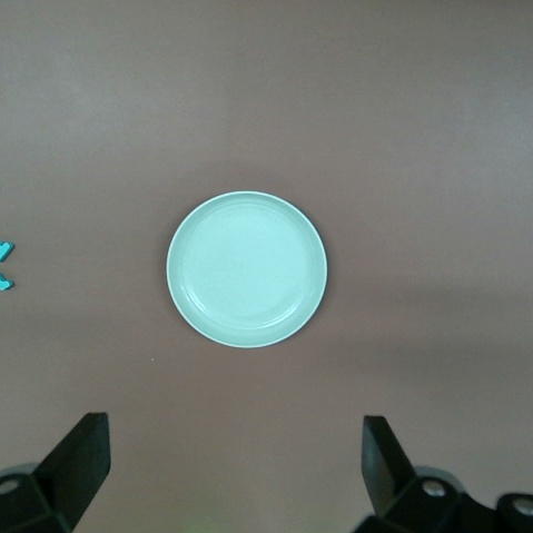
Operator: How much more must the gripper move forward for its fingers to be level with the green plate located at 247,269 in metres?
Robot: 0.395 m
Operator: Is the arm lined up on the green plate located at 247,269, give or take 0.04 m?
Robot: yes
